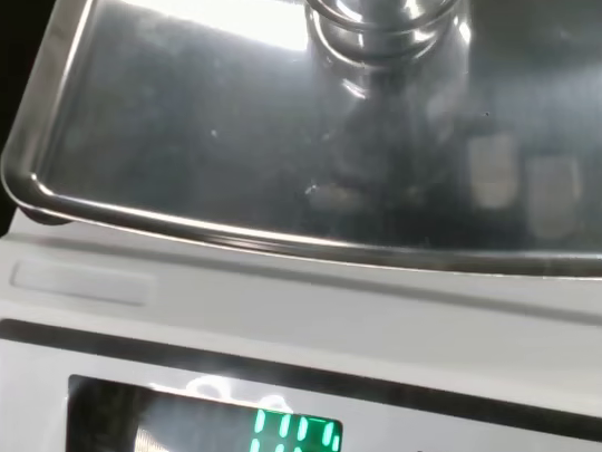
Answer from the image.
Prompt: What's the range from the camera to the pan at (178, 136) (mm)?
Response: Roughly 177 millimeters from the viewpoint.

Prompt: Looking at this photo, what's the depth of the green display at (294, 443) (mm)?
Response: It's roughly 176 millimeters from the lens.

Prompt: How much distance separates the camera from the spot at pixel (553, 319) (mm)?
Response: Looks like 170 millimeters.

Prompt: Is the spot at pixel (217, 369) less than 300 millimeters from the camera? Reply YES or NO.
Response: YES

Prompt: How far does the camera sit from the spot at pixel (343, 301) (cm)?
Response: It's roughly 17.9 centimeters from the lens.

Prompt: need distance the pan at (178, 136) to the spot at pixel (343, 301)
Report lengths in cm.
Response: Just about 6.1 centimeters.

